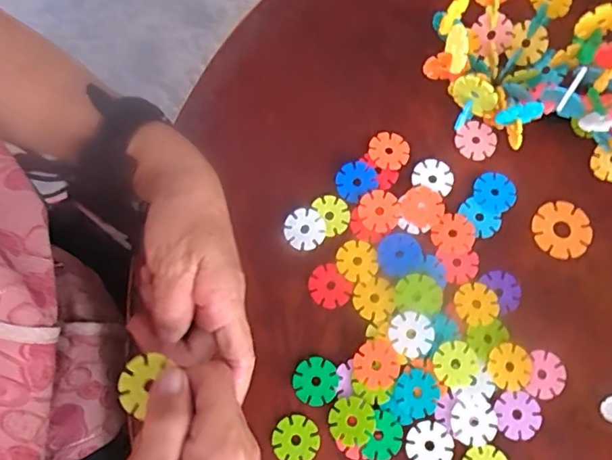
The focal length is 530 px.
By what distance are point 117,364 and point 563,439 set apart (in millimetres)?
322

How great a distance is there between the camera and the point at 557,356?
37.7cm

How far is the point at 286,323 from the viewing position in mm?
386

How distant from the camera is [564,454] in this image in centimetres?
36.2

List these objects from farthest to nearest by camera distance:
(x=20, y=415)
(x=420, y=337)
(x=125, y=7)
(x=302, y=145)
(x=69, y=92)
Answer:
(x=125, y=7) > (x=302, y=145) > (x=420, y=337) > (x=69, y=92) > (x=20, y=415)

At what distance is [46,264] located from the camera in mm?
293

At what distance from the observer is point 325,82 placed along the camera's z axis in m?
0.441

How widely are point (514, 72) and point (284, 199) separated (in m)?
0.202

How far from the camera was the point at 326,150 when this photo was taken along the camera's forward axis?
0.422 metres

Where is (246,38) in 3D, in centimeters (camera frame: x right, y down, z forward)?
(-5.0, -16.0, 44.8)

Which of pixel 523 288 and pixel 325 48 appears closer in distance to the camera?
pixel 523 288

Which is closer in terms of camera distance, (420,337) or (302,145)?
(420,337)

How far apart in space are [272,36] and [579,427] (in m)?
0.379

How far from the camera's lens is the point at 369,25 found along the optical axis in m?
0.452

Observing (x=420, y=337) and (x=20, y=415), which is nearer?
(x=20, y=415)

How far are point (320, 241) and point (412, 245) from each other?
6.9 centimetres

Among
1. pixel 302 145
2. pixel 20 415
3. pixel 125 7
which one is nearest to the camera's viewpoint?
pixel 20 415

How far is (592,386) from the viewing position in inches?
14.77

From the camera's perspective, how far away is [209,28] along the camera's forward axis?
1.060m

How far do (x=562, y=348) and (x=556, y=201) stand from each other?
110mm

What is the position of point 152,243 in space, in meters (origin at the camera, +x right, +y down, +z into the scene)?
(-0.086, 0.008, 0.299)

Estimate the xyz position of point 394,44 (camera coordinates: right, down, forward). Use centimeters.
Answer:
(7.4, -15.5, 44.6)

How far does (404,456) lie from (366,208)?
177 mm
